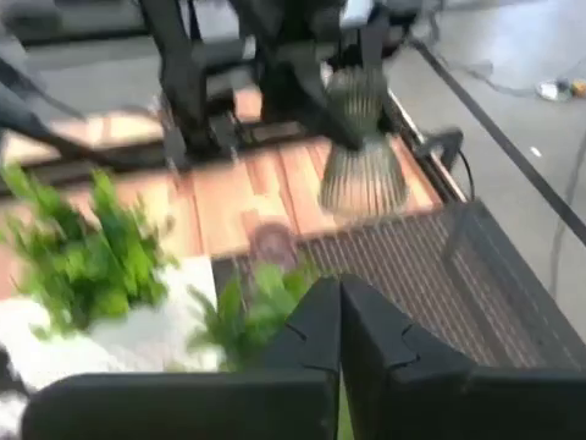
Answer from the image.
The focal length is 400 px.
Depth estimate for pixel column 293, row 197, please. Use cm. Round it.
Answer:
65 centimeters
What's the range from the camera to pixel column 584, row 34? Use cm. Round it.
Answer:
261 centimeters
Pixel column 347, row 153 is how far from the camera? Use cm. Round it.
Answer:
27 centimeters
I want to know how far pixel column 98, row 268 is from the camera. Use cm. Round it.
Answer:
26 centimeters
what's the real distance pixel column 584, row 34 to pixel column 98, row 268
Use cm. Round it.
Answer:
340 centimeters
